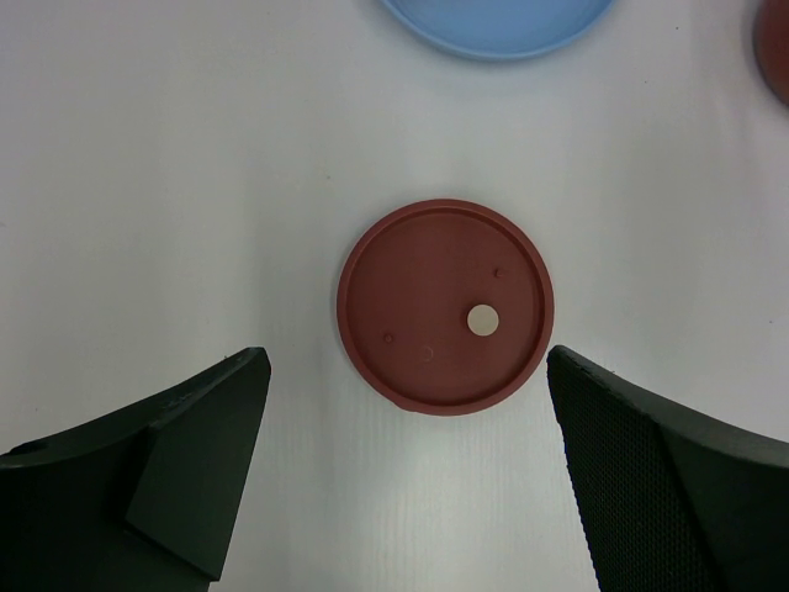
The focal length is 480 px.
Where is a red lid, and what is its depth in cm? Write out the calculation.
Pixel: (445, 296)
Endpoints: (445, 199), (445, 415)
Apparent size = 415 - 199 = 216 px
Real size ≈ 14.4 cm
Distance from the camera = focal length × real size / apparent size = 480 × 14.4 / 216 = 32.0 cm
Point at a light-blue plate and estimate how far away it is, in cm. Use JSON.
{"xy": [481, 30], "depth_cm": 34.7}
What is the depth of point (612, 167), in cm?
34.5
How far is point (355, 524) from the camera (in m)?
0.313
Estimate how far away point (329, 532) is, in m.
0.312
